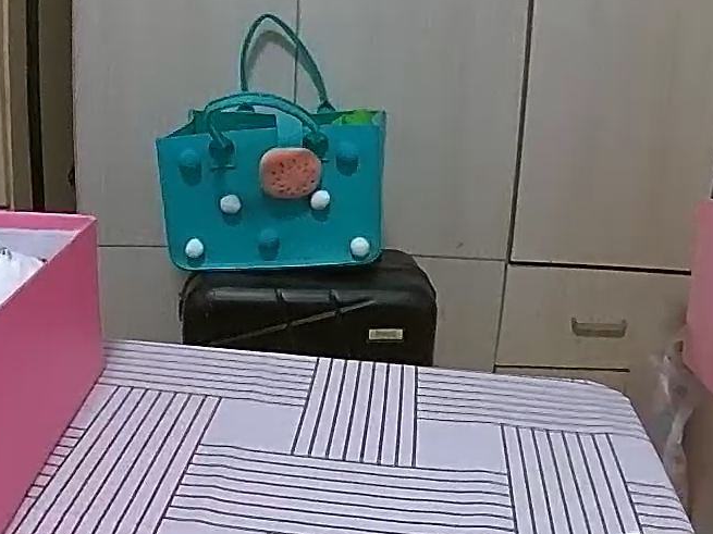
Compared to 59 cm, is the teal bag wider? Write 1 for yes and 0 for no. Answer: 0
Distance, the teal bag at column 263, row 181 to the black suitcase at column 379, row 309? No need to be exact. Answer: 23 cm
